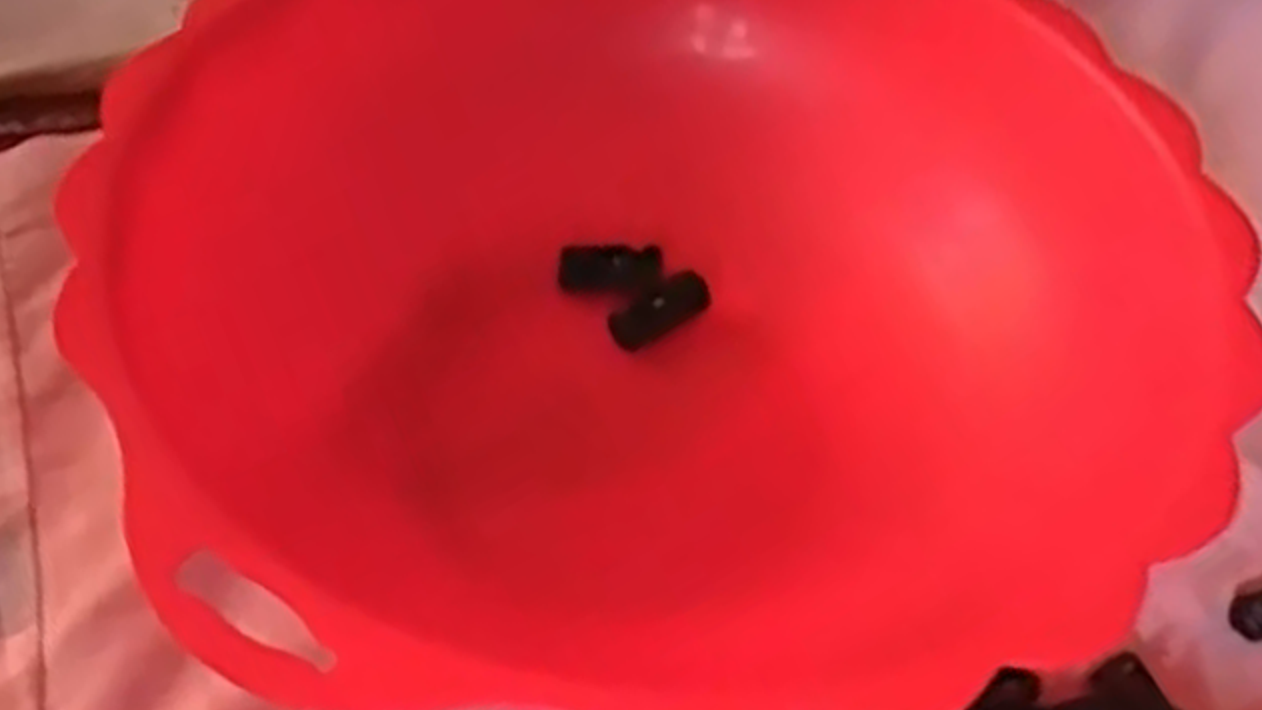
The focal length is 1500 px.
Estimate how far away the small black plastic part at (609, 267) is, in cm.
40.4
